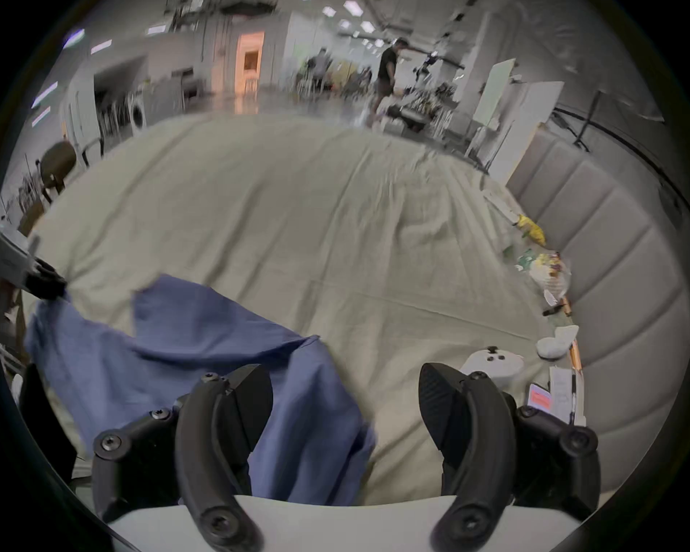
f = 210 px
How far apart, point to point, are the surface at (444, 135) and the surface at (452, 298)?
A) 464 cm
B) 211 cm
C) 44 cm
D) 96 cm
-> A) 464 cm
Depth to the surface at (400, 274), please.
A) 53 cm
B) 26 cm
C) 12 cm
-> B) 26 cm
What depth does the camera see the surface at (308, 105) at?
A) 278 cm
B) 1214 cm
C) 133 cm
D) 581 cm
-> A) 278 cm
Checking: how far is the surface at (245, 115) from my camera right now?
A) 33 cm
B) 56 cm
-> B) 56 cm
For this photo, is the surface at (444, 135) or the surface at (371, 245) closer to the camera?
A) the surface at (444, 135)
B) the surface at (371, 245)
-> B) the surface at (371, 245)
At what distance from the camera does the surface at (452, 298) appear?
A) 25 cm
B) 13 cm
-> A) 25 cm
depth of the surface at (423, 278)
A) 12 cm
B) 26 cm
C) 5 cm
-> B) 26 cm
